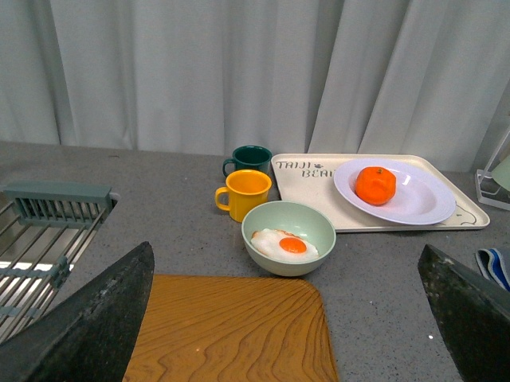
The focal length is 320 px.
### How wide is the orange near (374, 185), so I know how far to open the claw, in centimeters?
Close to 7.2cm.

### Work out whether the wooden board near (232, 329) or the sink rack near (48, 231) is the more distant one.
The farther one is the sink rack.

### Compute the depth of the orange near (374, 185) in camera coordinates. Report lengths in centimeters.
It's 58.3cm away.

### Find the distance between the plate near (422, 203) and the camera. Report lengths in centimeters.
62.8cm.

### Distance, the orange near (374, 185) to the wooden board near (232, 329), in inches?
Somewhere around 14.6in.

